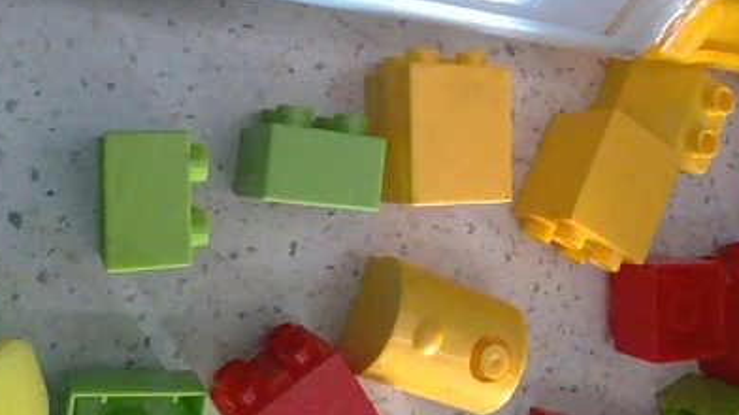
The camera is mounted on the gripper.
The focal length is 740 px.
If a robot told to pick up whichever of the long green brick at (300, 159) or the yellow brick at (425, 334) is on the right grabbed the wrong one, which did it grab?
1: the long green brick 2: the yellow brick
1

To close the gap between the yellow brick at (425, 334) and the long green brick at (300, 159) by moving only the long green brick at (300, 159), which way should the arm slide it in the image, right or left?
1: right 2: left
1

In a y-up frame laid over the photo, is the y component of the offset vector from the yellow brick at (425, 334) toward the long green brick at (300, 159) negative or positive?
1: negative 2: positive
2

